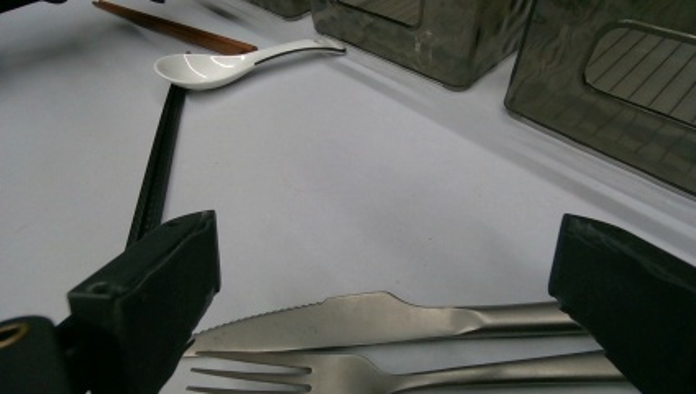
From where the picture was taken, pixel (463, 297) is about 140 mm away.
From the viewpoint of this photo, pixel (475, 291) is 141 mm away.
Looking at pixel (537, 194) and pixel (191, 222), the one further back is pixel (537, 194).
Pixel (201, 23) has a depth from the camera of 339 mm.
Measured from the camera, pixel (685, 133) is 146 mm away.
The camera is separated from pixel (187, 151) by 219 mm.
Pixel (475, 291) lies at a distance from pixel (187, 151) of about 180 mm.
